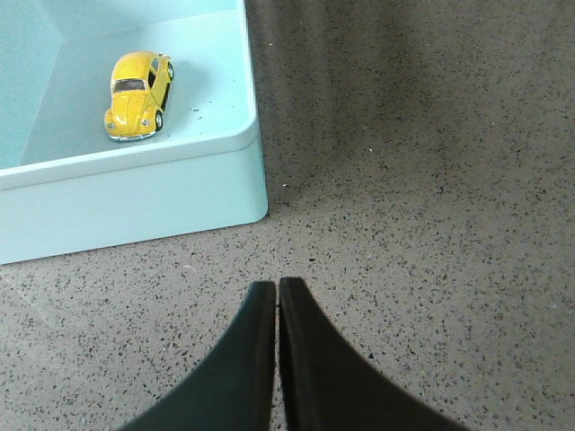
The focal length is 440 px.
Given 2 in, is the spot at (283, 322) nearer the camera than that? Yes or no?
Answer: no
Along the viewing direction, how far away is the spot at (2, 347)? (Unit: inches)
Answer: ~11.6 in
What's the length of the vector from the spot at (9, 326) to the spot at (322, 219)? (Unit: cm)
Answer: ~22.8 cm
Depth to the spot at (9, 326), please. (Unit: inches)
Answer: ~12.0 in
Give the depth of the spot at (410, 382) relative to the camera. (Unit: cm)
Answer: ~24.9 cm
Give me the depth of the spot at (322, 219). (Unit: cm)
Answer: ~32.2 cm
